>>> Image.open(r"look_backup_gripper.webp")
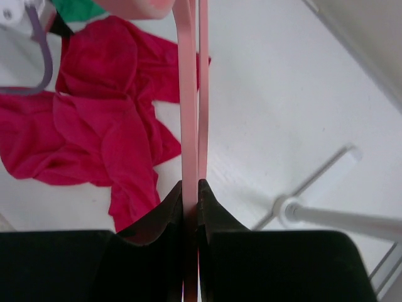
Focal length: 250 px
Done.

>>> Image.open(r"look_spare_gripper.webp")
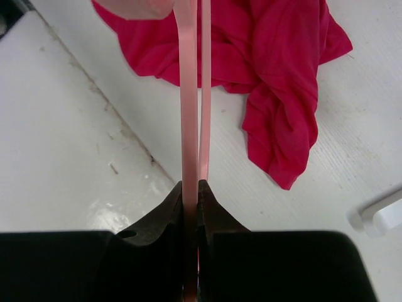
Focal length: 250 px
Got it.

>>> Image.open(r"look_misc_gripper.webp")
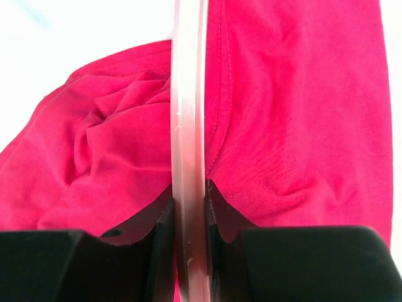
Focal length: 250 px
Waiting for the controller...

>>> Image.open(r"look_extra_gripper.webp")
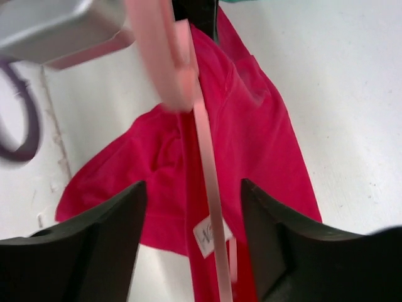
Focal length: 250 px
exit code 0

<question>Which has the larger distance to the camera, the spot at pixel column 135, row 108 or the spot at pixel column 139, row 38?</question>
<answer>spot at pixel column 135, row 108</answer>
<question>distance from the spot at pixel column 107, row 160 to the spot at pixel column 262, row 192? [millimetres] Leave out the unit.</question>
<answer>276</answer>
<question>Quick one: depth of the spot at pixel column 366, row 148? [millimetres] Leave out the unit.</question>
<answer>361</answer>
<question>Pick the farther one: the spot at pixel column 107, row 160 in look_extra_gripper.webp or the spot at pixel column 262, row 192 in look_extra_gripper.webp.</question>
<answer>spot at pixel column 107, row 160 in look_extra_gripper.webp</answer>
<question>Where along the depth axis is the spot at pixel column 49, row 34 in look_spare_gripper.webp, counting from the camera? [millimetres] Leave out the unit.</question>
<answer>334</answer>
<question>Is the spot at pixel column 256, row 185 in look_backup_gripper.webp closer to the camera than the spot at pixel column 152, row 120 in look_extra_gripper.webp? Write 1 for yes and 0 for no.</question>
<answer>0</answer>
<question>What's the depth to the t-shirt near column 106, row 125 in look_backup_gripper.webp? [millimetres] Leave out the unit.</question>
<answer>341</answer>
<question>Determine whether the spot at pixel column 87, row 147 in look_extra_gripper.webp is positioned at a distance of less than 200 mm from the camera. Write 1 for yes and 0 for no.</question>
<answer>0</answer>
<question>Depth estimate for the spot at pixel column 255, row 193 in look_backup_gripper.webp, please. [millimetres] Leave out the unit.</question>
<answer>459</answer>
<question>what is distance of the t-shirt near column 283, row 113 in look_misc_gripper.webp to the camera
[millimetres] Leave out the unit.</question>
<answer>185</answer>
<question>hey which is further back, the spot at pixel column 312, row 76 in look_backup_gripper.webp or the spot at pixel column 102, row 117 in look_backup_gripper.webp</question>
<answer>spot at pixel column 312, row 76 in look_backup_gripper.webp</answer>
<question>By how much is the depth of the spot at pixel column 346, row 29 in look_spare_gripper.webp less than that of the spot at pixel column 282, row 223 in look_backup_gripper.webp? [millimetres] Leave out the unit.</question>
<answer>135</answer>
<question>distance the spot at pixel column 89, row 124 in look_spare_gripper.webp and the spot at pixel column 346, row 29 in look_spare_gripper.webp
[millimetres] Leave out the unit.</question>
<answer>357</answer>
